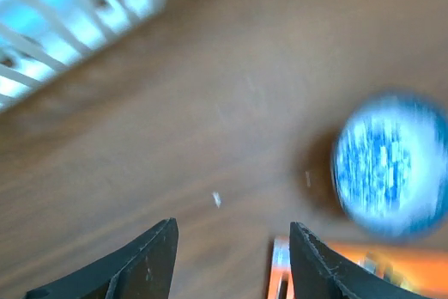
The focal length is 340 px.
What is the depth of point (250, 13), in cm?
30.6
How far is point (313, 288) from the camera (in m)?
0.096
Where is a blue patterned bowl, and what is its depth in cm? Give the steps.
Pixel: (398, 160)
Opposite edges: (367, 229), (431, 101)
Size in pixels = √((431 - 367)² + (229 - 101)²) = 143 px
Real size ≈ 12.2 cm
Depth = focal length · real size / size in pixels = 340 · 12.2 / 143 = 29.0 cm
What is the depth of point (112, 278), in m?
0.083
